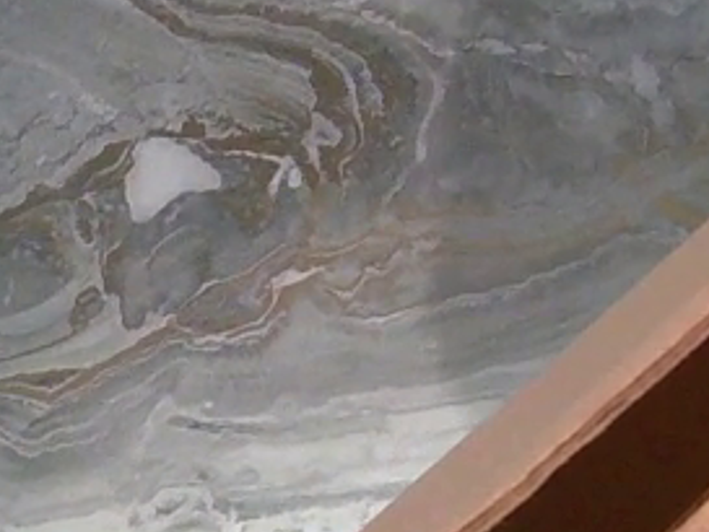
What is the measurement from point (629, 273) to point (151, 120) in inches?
4.29

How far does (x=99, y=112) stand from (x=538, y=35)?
0.099 m

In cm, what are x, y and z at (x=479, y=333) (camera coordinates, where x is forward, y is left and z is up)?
(21.1, -2.5, -1.4)

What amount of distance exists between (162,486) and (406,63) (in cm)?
10.5

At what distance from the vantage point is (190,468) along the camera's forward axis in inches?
8.37

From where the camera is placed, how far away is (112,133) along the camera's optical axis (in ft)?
0.753

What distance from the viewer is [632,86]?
0.217 metres

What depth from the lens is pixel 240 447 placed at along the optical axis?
21.2 cm

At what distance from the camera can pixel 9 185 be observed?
0.230 meters

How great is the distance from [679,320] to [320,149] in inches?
5.15

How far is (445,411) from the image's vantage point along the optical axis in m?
0.209

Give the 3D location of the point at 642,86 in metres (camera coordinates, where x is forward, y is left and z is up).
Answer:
(0.217, -0.060, 0.037)

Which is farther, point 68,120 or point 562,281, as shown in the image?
point 68,120

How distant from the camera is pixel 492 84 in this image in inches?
8.70

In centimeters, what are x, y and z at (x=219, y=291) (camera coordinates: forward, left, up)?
(21.9, 2.9, -0.6)

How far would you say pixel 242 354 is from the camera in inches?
8.51

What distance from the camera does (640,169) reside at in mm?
214

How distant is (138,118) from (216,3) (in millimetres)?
32

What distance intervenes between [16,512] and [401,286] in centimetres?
9.6
